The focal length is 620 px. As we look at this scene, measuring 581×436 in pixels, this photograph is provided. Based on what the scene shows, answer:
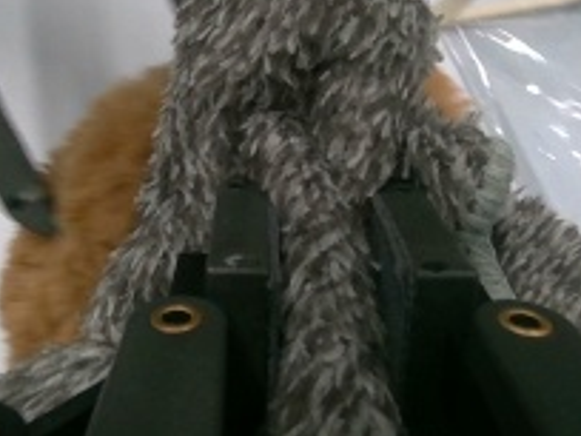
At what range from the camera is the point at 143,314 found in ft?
0.224

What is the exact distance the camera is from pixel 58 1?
28.0 cm

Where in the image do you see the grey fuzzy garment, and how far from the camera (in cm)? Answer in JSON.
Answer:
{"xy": [297, 32], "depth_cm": 9.1}

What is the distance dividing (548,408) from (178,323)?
0.123 ft

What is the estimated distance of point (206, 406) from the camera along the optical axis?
0.184ft

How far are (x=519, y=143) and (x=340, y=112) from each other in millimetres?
217

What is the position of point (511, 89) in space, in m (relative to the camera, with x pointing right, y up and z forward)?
(0.106, 0.062, 0.300)

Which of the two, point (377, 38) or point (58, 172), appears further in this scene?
point (58, 172)

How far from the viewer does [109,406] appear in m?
0.056

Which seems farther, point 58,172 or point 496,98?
point 496,98

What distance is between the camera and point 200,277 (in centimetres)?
8.2

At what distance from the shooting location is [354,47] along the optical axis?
0.093 m

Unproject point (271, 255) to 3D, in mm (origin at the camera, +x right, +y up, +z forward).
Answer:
(-2, -4, 77)

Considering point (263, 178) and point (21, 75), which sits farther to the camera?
point (21, 75)

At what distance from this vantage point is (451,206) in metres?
0.096

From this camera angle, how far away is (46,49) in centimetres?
26.8
